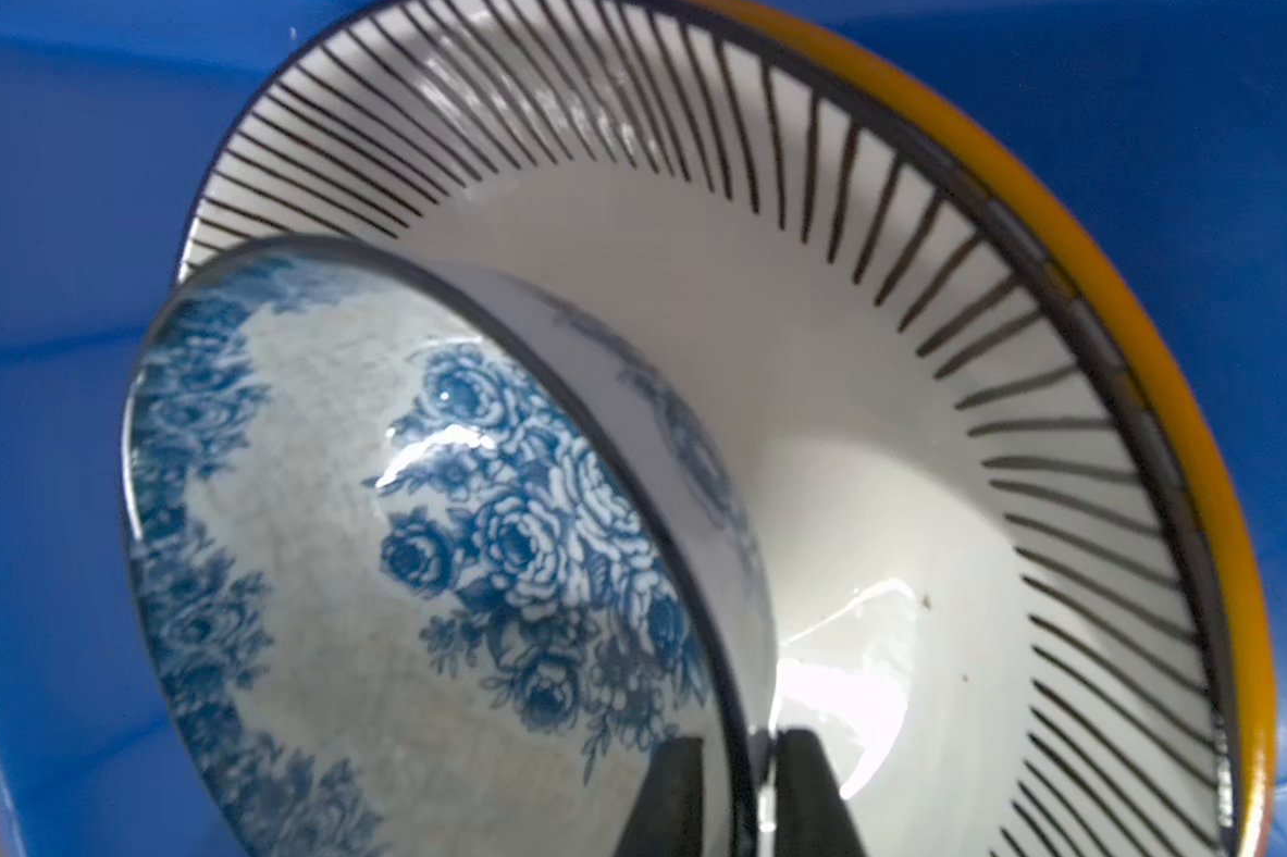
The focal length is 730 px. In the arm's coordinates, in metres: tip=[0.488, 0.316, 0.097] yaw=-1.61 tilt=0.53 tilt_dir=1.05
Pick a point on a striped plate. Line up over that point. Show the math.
Striped plate: at (904, 342)
Where the gripper would land: (842, 606)
Error right in the picture ≈ 0.011 m
Error up in the picture ≈ 0.048 m
Picture right, in the arm's axes = (cos(yaw), sin(yaw)) = (cos(-1.61), sin(-1.61)) = (-0.039, -0.999)
Picture up, in the arm's axes = (-sin(yaw), cos(yaw)) = (0.999, -0.039)
Move = error right × picture right + error up × picture up = 0.011 × (-0.039, -0.999) + 0.048 × (0.999, -0.039) = (0.048, -0.013) m
Goal = tip + move = (0.488, 0.316) + (0.048, -0.013) = (0.536, 0.303) m
Length of the move = √(0.048² + (-0.013)²) = 0.050 m
Lined up before the move (within 0.02 m)? 0.050 ≥ 0.02, so no
